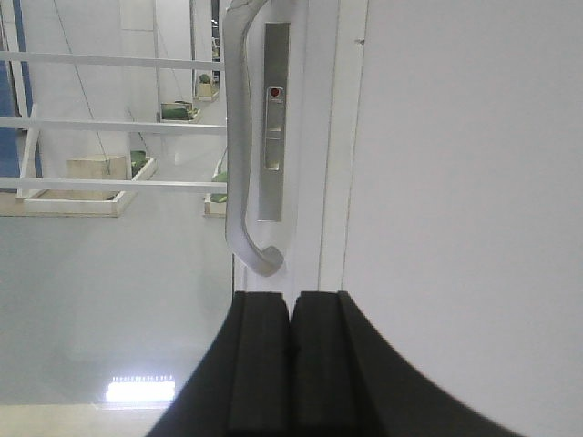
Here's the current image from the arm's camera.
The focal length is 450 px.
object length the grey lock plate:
0.217 metres
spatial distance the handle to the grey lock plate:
0.073 metres
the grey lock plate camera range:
0.498 metres
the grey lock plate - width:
0.025 metres
